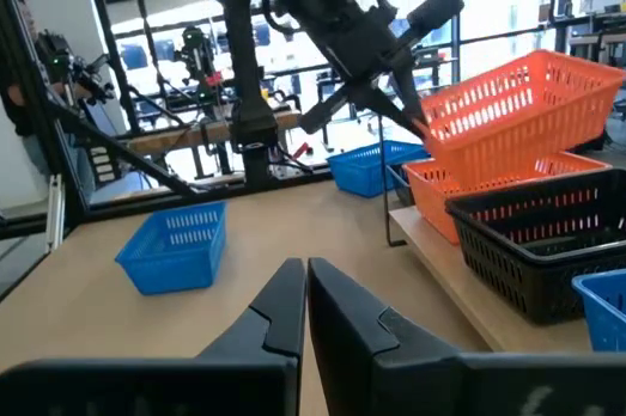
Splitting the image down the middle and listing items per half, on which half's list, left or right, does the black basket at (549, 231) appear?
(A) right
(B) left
(A) right
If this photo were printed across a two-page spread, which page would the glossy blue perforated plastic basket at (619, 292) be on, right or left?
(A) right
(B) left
(A) right
